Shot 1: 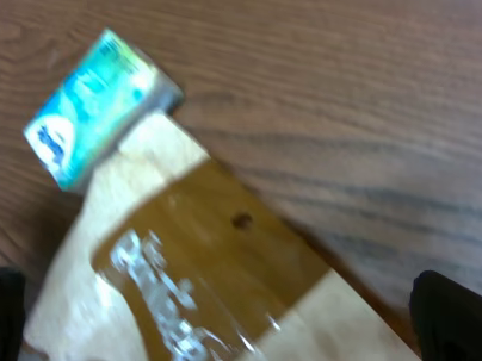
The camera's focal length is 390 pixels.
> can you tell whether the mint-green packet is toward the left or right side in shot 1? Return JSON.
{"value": "left"}
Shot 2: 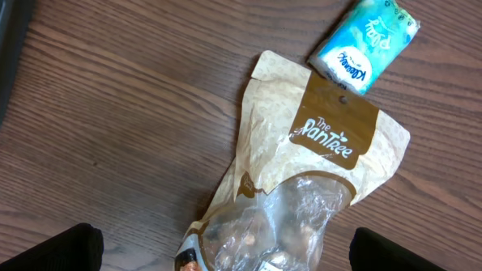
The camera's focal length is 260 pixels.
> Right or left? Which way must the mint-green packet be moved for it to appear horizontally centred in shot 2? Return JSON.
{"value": "left"}
